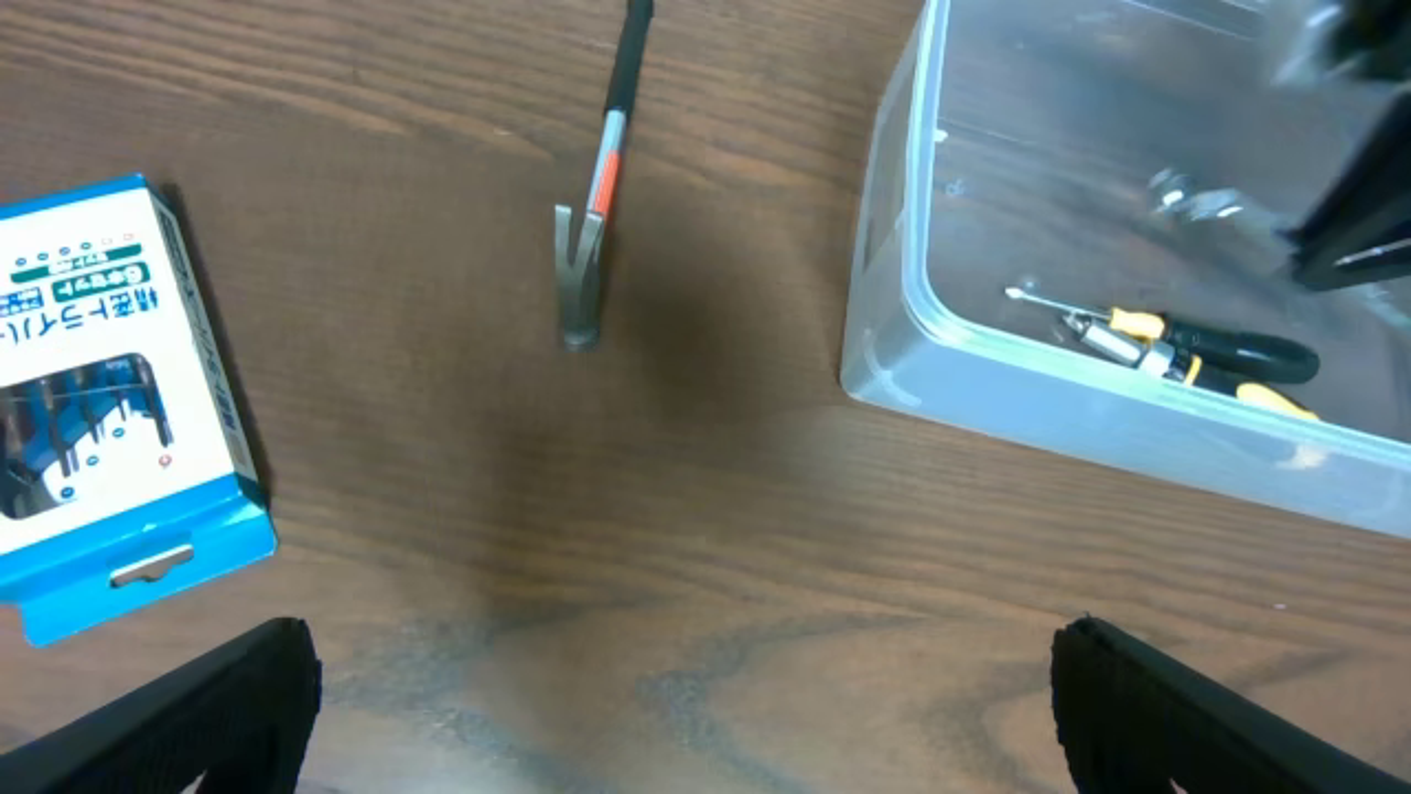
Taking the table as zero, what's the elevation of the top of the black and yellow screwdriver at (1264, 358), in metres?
0.019 m
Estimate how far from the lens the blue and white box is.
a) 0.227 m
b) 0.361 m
a
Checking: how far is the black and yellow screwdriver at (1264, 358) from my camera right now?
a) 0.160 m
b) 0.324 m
b
